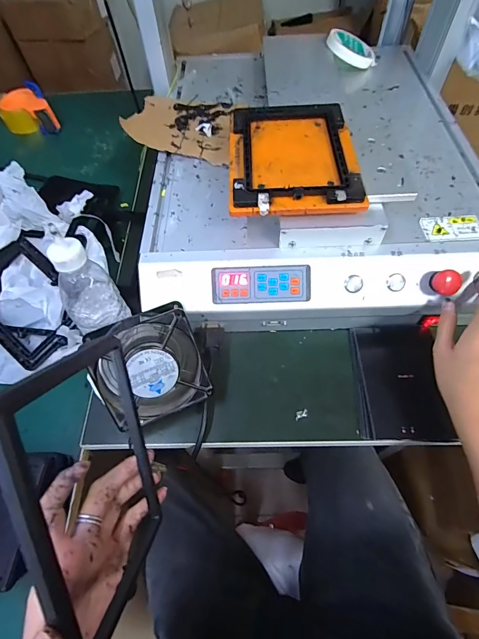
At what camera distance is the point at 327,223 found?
386 millimetres

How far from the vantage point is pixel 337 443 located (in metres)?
0.405

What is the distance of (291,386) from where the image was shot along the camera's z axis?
0.445 meters

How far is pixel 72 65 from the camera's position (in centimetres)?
157.7

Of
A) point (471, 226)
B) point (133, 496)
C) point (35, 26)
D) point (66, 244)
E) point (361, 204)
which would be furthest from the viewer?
point (35, 26)

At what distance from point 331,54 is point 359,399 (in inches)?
22.83

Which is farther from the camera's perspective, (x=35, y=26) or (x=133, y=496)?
(x=35, y=26)

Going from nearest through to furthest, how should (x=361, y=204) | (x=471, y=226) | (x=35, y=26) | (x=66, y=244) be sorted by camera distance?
(x=66, y=244) → (x=361, y=204) → (x=471, y=226) → (x=35, y=26)

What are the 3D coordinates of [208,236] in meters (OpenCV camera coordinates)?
(-0.038, -0.103, 0.427)

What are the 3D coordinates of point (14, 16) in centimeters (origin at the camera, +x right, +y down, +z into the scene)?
(-96.0, -129.5, 145.9)

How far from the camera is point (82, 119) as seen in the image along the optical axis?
807 mm

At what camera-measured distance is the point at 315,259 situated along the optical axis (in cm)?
40.1

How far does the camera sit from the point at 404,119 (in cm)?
53.7

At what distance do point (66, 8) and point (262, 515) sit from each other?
2060 mm

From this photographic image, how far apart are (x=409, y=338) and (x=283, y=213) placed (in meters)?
0.258

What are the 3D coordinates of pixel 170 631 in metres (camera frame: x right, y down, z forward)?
(-0.090, 0.406, 0.445)

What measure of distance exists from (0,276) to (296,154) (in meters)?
0.460

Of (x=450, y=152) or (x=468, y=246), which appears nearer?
(x=468, y=246)

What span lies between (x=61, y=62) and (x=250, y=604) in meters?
2.070

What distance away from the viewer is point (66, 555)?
0.727 ft

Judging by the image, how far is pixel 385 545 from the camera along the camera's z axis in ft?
1.542

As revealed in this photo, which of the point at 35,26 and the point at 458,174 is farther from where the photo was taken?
the point at 35,26

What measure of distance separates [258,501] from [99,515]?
0.902 meters
